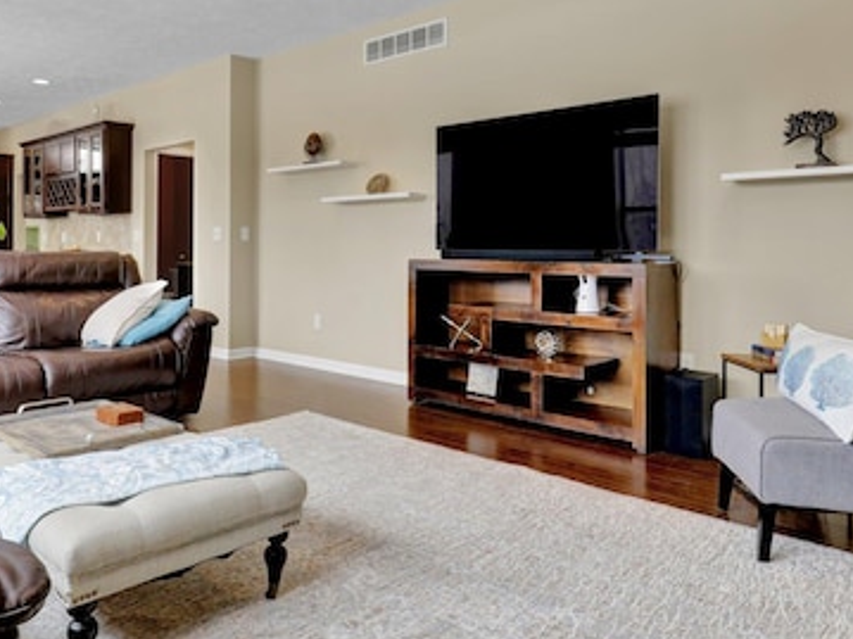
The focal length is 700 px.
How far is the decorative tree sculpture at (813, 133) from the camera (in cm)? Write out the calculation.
Opposite edges: (810, 109), (810, 166)
Physical span ≈ 27.1 cm
Apparent span = 166 − 109 = 57 px
Depth = focal length × physical span / apparent span = 700 × 27.1 / 57 = 332.8 cm
